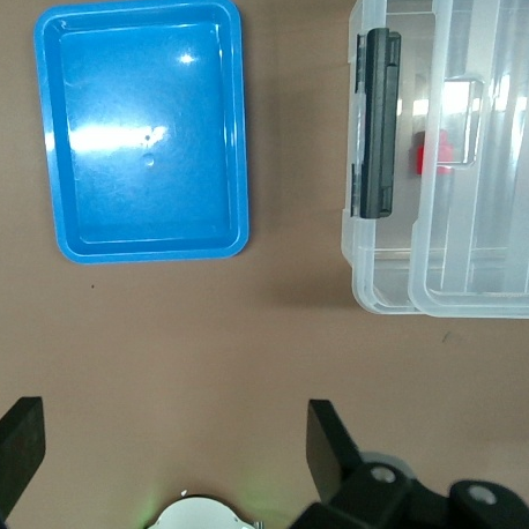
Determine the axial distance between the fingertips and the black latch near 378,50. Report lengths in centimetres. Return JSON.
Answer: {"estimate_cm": 28}
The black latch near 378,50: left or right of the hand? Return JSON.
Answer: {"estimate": "right"}
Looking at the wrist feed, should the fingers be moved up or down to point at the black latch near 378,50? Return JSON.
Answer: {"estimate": "up"}
